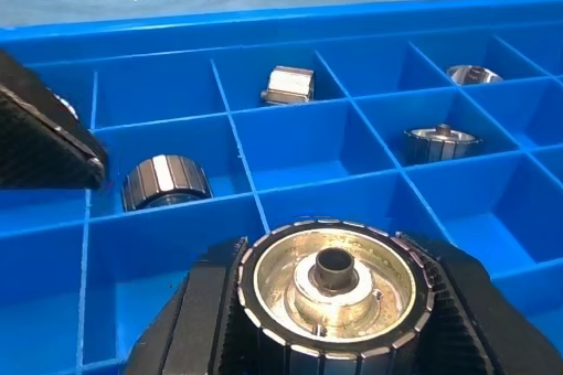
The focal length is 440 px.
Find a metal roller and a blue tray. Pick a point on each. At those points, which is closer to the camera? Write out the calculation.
Metal roller: at (336, 293), depth ≈ 7.5 cm
Blue tray: at (191, 73), depth ≈ 21.0 cm
Comparison: 7.5 < 21.0
Closer to the camera: metal roller
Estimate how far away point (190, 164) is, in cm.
16.7
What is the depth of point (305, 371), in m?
0.070
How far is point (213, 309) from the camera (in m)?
0.069
